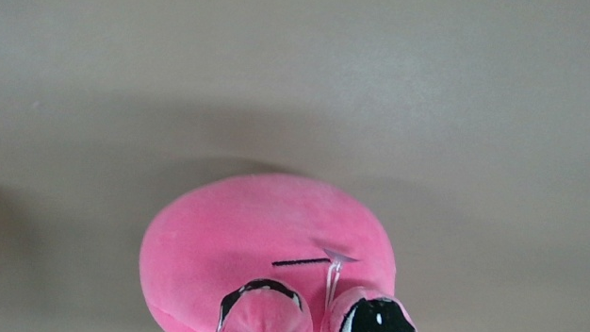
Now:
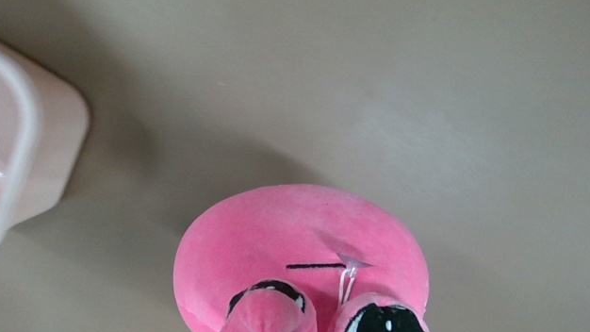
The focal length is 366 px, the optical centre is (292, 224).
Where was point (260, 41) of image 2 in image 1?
[42, 35]
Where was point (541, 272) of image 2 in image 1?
[520, 175]
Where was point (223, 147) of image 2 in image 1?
[71, 180]
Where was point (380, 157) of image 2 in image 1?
[249, 115]
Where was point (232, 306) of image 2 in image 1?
moved
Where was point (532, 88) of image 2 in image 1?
out of view
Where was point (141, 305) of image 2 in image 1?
out of view
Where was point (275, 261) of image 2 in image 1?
moved
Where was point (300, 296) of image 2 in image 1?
moved
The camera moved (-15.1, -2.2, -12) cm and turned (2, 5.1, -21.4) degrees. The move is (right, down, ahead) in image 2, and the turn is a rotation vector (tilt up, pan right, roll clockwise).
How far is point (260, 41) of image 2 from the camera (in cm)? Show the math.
Match in image 1: (42, 35)
Lens distortion: small
Without the rotation = (42, 35) rotated by (-2, -5.1, 21.4) degrees = (88, -46)
Shift in x = 88 − 260 = -172 px
Pixels from centre = 88 − 292 = -204 px
Depth = (focal length × move right − pixels from centre × move ahead) ÷ shift = (366 × (-15.1) − (-204) × (-12)) ÷ (-172) = (-5526.6 − 2448) ÷ (-172) = -7974.6 ÷ (-172) = 46.4 cm
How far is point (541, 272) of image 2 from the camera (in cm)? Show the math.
Match in image 1: (520, 175)
Lens distortion: small
Without the rotation = (520, 175) rotated by (-2, -5.1, 21.4) degrees = (477, 266)
Shift in x = 477 − 541 = -64 px
Pixels from centre = 477 − 292 = 185 px
Depth = (focal length × move right − pixels from centre × move ahead) ÷ shift = (366 × (-15.1) − 185 × (-12)) ÷ (-64) = (-5526.6 − (-2220)) ÷ (-64) = -3306.6 ÷ (-64) = 51.7 cm
